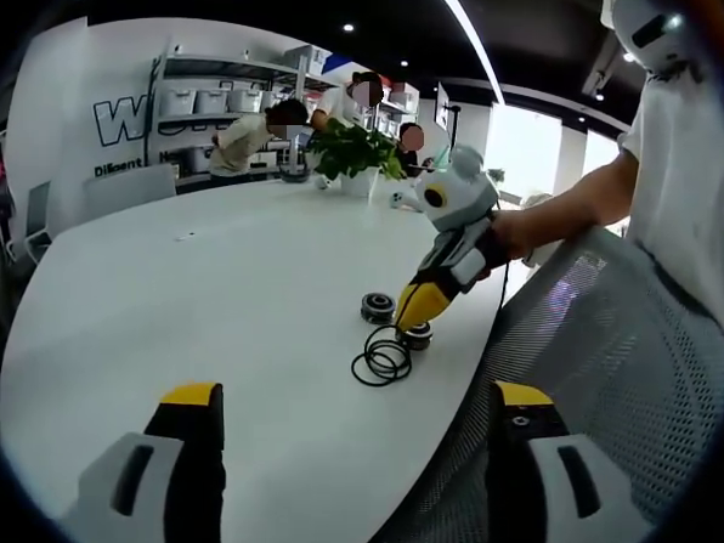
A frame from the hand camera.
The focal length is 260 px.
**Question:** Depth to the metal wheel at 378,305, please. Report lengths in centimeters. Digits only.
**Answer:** 29.8

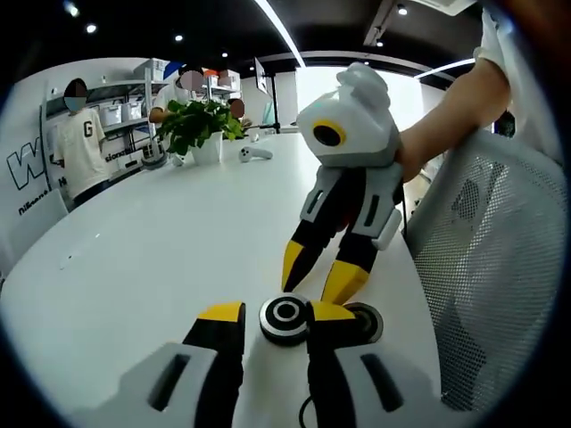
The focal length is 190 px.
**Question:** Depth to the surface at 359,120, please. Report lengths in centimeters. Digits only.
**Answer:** 11.2

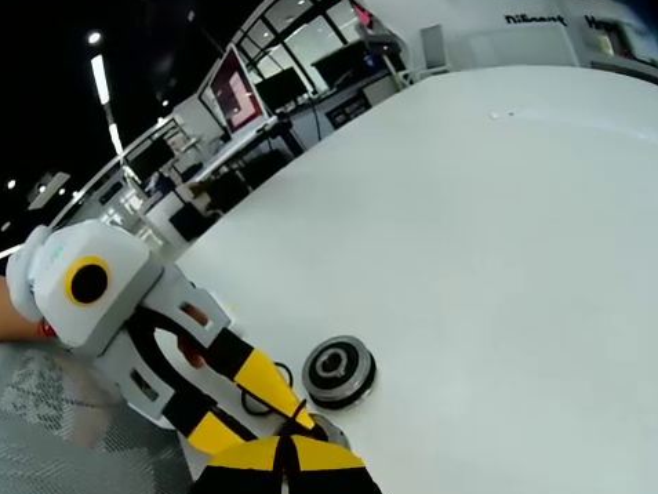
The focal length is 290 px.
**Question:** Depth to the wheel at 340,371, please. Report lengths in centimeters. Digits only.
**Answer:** 14.7

